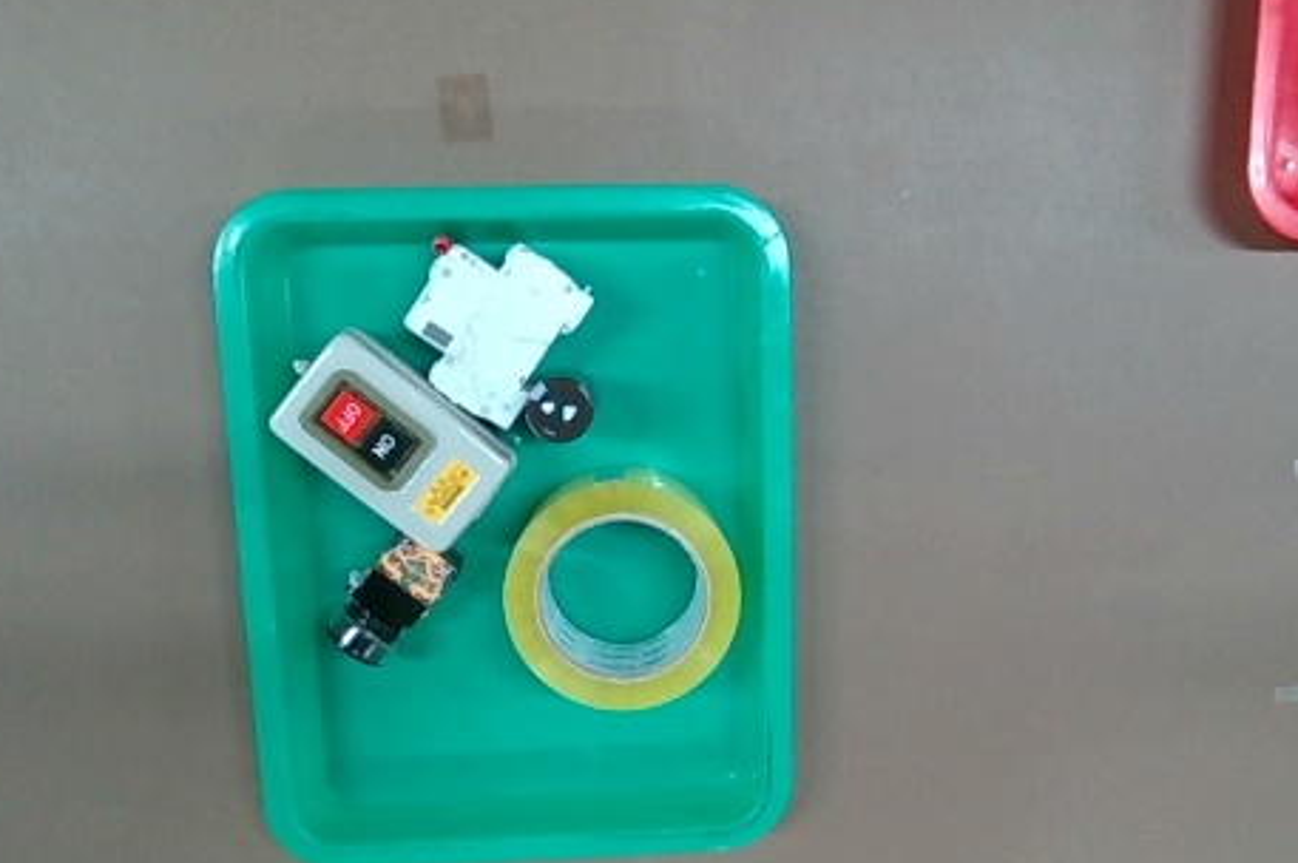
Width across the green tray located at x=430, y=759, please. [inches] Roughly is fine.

10

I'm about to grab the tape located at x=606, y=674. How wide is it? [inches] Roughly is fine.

4

